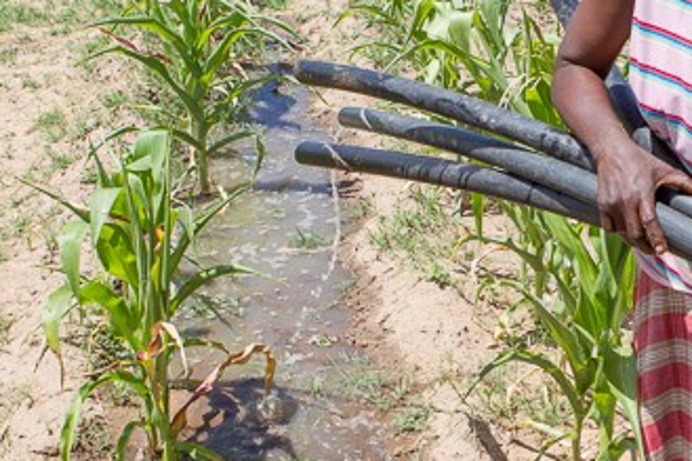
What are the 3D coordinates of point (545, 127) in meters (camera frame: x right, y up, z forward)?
(0.29, 0.15, 1.91)

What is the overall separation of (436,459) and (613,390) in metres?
0.80

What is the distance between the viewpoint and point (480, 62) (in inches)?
128

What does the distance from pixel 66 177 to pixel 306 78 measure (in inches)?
104

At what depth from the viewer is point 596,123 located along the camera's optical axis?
1.81 metres

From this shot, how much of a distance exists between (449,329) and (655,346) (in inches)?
63.7

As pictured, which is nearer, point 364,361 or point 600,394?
point 600,394

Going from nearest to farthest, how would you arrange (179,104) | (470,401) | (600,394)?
(600,394) < (470,401) < (179,104)

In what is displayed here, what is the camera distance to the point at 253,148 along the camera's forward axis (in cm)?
515

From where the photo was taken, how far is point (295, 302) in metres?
4.01

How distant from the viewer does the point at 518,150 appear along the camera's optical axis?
1895mm

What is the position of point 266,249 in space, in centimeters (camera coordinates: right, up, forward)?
(-26, -6, 432)

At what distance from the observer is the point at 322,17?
6.01m

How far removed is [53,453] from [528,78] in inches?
57.1

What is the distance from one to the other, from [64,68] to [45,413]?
2.56 m

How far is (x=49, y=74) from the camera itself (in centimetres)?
553

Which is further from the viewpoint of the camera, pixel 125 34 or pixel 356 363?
pixel 125 34

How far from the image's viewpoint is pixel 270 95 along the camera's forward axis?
5.56m

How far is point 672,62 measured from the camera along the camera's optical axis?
184cm

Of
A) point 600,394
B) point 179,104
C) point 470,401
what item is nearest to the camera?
point 600,394

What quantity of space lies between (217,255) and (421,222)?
0.67 meters

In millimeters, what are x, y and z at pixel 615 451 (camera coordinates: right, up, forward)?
(527, -433, 2533)
